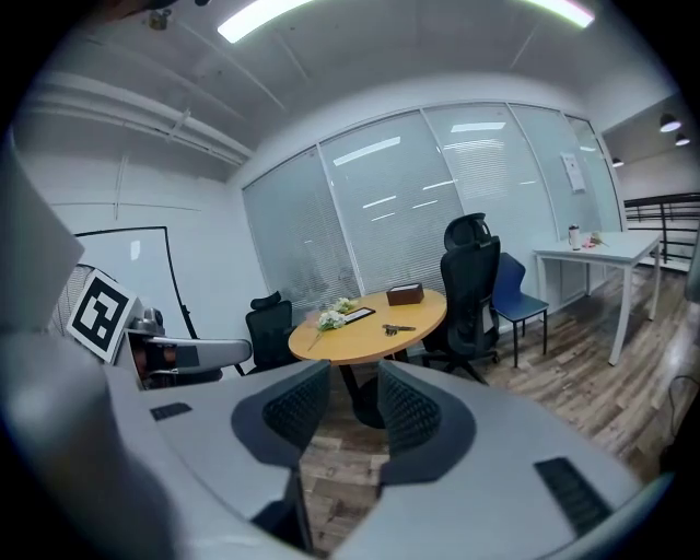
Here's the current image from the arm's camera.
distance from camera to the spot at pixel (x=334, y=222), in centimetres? That's 152.0 centimetres.
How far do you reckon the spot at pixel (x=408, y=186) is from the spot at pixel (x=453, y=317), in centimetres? Roughly 114.0 centimetres.
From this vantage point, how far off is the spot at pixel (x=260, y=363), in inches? The spot at pixel (x=260, y=363) sits about 55.2 inches away.
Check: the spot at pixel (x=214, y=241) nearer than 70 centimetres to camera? No.
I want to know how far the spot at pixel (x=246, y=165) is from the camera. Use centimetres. The spot at pixel (x=246, y=165) sits about 162.0 centimetres away.
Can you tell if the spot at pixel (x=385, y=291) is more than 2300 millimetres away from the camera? No.
